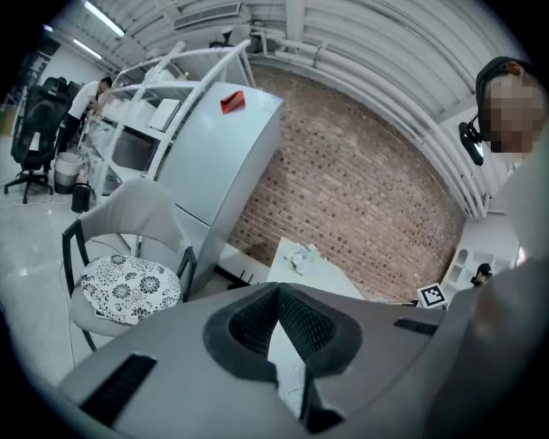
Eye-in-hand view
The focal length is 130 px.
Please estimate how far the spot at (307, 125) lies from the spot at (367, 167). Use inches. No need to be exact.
30 inches
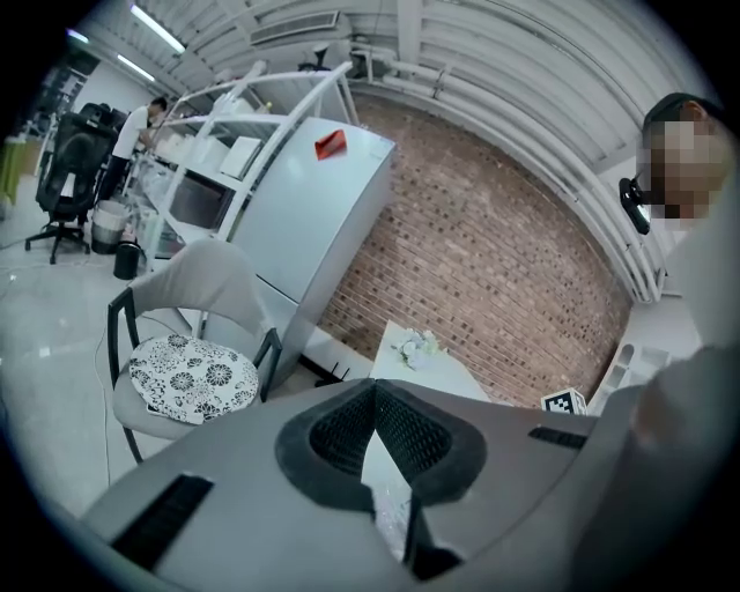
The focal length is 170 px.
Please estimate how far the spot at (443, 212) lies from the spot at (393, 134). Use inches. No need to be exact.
33 inches
